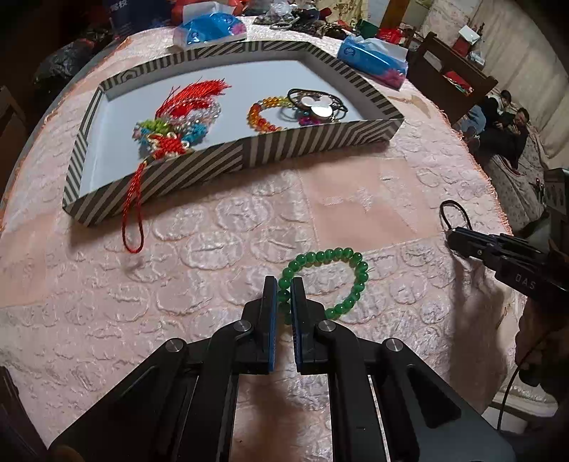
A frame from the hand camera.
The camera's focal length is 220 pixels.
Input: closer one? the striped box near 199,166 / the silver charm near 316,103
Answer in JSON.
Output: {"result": "striped box"}
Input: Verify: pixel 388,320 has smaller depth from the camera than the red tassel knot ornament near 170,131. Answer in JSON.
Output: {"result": true}
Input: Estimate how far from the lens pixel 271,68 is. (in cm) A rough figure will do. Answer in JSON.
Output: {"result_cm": 25}
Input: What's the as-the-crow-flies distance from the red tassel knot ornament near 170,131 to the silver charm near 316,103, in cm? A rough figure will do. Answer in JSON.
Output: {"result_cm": 15}
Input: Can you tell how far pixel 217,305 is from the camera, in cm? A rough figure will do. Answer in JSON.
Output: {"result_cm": 13}
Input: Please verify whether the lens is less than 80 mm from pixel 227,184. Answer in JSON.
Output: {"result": false}
